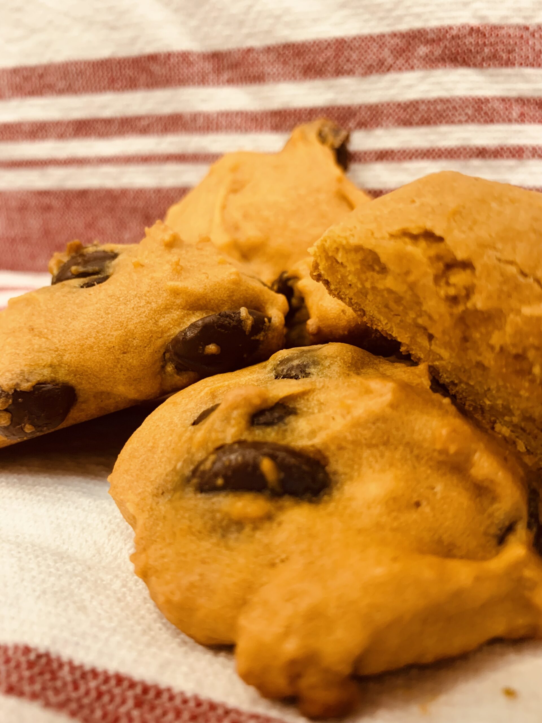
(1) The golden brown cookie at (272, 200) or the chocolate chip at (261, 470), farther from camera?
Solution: The golden brown cookie.
